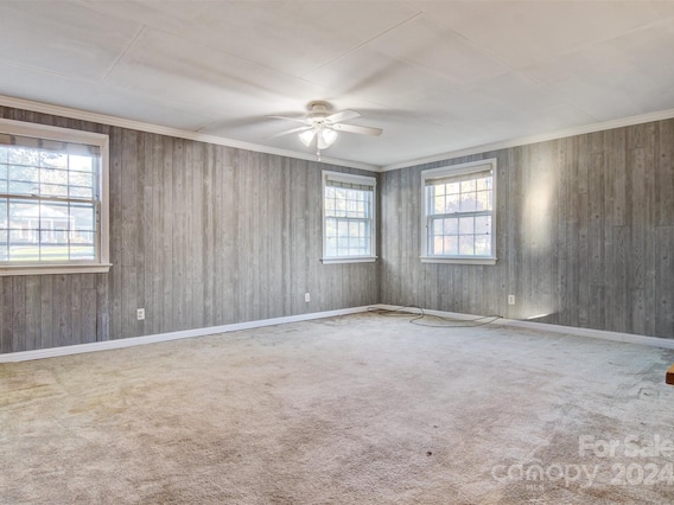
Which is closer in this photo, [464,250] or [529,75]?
[529,75]

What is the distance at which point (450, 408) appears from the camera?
2.64 meters

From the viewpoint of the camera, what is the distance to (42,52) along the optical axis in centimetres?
283

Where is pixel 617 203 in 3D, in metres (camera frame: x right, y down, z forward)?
(3.17, -0.56, 4.63)

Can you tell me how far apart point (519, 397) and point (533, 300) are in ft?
9.27

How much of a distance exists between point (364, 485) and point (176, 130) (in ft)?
14.4

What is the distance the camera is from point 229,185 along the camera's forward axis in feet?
17.2

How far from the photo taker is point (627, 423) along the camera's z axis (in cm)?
242

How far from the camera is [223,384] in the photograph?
3.08m

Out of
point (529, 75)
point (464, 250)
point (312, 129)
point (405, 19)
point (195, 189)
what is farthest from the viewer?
point (464, 250)

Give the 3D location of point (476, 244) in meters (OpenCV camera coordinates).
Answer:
(2.05, -0.11, 5.95)

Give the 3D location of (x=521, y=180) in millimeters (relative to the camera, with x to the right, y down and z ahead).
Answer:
(2453, -958, 5392)

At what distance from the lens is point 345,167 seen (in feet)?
21.9

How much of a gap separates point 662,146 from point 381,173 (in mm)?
3865

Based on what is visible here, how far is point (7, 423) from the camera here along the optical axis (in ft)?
7.77

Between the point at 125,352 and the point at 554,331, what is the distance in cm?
502

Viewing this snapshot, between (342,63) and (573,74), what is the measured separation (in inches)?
76.3

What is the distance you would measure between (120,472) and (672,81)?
195 inches

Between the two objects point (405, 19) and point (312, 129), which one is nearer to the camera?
point (405, 19)

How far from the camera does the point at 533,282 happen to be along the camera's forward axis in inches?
209

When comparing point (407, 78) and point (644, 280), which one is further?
point (644, 280)

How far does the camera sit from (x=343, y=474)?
1.86 metres

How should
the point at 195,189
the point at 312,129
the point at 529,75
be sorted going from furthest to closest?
the point at 195,189 → the point at 312,129 → the point at 529,75
